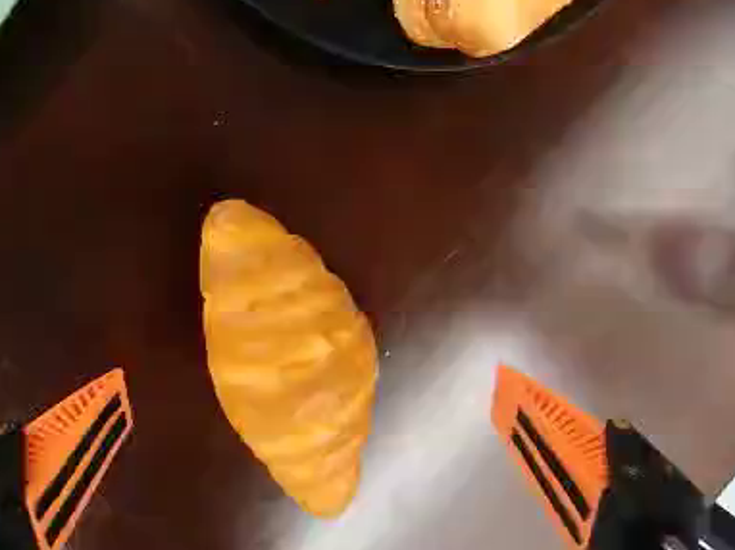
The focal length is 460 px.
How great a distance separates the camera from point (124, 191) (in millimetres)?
176

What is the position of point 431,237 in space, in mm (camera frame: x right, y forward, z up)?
(30, 225, 18)

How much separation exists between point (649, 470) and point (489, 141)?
15.1 centimetres

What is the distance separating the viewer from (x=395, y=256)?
221 millimetres

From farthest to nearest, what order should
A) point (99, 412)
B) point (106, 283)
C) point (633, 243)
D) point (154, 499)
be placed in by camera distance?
point (633, 243)
point (154, 499)
point (106, 283)
point (99, 412)

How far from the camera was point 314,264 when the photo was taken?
0.180 m

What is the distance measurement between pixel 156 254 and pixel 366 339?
94mm

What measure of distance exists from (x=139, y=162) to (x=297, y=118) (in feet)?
0.223

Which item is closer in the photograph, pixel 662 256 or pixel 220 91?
pixel 220 91

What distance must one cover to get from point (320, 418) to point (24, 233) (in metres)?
0.137

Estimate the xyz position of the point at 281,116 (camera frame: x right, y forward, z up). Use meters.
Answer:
(-0.037, 0.192, 0.067)

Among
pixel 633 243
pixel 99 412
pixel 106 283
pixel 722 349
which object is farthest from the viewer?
pixel 722 349

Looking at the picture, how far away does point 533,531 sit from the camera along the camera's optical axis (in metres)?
0.279

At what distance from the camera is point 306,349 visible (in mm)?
168

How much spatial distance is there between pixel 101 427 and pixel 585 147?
0.819ft

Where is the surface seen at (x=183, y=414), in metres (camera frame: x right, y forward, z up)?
(-0.083, 0.200, -0.063)

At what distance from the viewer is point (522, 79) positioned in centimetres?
22.6

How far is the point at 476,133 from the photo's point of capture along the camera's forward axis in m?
0.223

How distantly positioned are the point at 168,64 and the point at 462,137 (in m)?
0.133

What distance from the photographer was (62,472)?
0.404ft

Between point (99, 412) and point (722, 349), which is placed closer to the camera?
point (99, 412)

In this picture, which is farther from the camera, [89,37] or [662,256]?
[662,256]

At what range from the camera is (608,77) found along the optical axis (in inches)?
9.49
